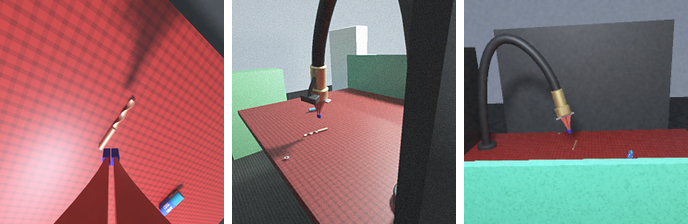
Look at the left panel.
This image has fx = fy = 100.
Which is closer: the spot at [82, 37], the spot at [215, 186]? The spot at [82, 37].
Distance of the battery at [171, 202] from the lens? Around 252 mm.
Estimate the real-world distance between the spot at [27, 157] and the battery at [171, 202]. Around 340 mm.
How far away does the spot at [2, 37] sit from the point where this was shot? Around 114 mm.
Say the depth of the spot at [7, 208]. Around 179 mm.
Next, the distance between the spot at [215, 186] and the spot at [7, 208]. Around 524 mm.
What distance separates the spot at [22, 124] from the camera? Around 145 mm.
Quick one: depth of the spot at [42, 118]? Around 148 mm.
